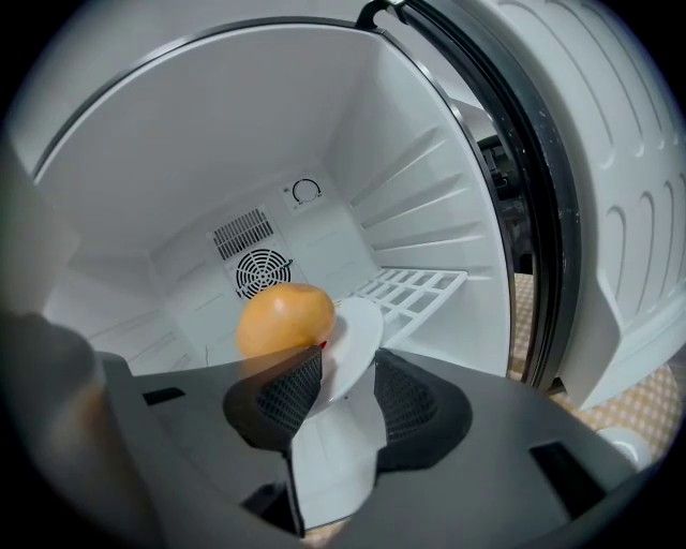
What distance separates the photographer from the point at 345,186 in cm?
23.8

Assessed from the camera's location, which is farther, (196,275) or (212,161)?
(196,275)

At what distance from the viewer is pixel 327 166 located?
0.802ft

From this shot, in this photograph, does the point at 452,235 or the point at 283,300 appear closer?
the point at 283,300

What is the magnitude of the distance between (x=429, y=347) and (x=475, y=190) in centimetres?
26.8

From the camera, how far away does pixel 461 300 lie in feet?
0.524

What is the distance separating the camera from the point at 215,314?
20.9 centimetres

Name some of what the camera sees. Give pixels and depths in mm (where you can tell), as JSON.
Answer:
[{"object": "wire shelf", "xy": [417, 287]}, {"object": "food", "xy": [284, 318], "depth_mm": 109}, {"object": "white plate", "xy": [360, 327]}]

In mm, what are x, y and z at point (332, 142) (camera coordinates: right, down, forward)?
(-16, -183, 194)

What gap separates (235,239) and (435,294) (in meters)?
0.271

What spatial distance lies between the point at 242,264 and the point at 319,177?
189 millimetres

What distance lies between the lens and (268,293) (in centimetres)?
11.8

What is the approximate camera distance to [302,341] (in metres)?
0.110

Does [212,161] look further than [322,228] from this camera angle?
No

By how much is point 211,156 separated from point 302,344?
0.197 m

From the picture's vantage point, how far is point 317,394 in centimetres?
9.9

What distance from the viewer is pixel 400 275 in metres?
0.219

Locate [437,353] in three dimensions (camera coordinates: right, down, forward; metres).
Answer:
(0.164, 0.144, 0.244)
